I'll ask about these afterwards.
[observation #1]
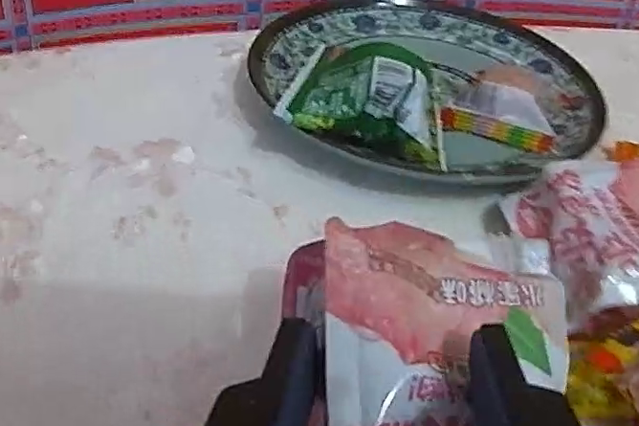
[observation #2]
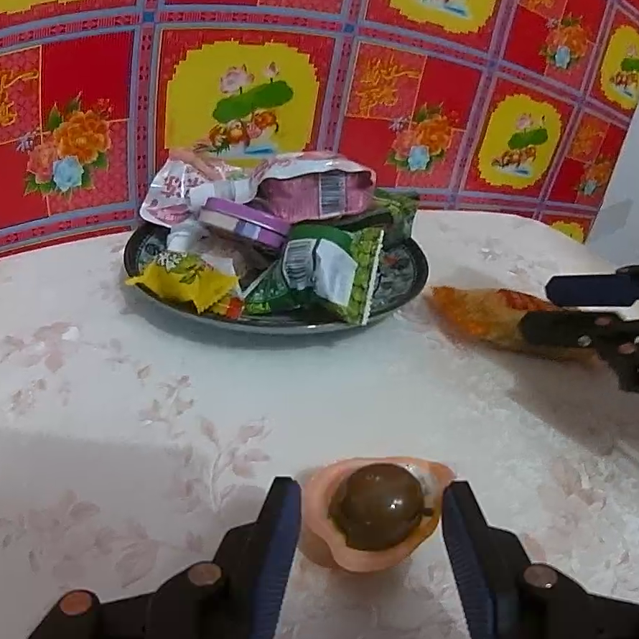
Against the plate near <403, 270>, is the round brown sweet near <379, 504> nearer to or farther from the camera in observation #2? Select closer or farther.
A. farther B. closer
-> B
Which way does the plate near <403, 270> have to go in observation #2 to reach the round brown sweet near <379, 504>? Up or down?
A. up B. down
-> B
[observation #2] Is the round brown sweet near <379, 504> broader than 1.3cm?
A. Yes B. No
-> A
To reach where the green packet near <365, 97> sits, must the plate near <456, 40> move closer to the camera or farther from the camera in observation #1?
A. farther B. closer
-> B
